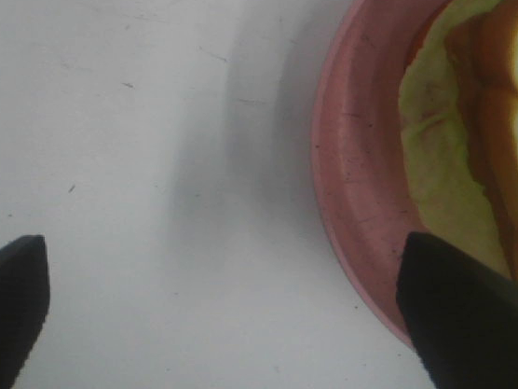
find the forward offset of the round pink plate at x=350, y=175 from the fingertips along the tool axis
Give it in cm. Format: JSON Answer: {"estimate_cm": 8.5}
Moving forward 3.6 centimeters along where it's aimed, does the hand stay short of the sandwich at x=453, y=175? Format: JSON Answer: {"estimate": true}
Is the round pink plate at x=350, y=175 right of the gripper or left of it? Format: JSON Answer: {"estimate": "right"}
Is the sandwich at x=453, y=175 on the gripper's right or left side? Format: JSON Answer: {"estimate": "right"}
